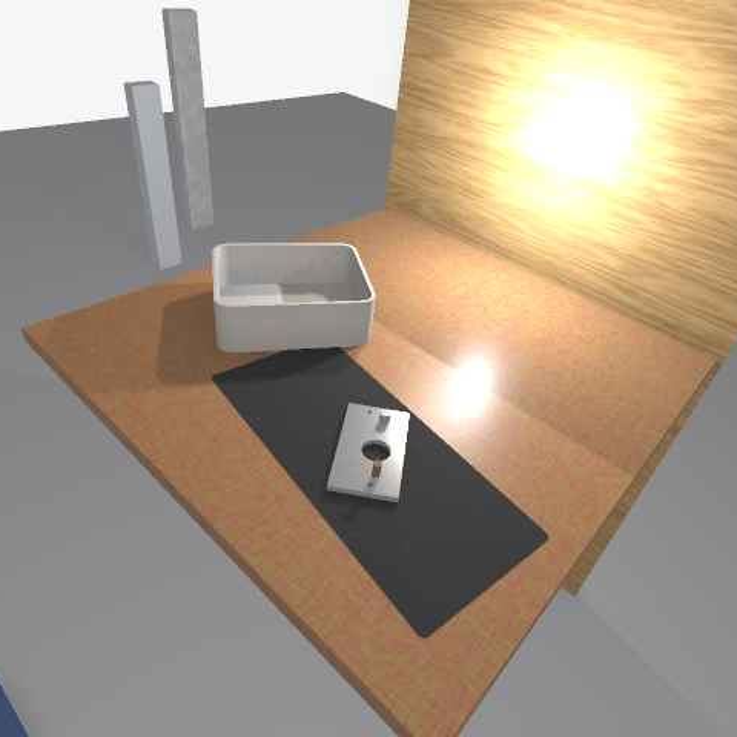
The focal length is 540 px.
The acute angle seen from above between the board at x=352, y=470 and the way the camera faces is 4°.
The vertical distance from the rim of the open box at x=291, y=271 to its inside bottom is 3.3 inches.
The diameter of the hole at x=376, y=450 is 1.6 inches.
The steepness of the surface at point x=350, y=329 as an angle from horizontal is 90°.
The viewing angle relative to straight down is 52°.
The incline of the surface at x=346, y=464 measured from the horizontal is 0°.
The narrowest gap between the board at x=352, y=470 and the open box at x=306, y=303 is 6.0 inches.
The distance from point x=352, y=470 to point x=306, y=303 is 11.8 inches.
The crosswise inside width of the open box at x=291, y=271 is 8.0 inches.
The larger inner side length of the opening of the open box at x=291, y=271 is 9.9 inches.
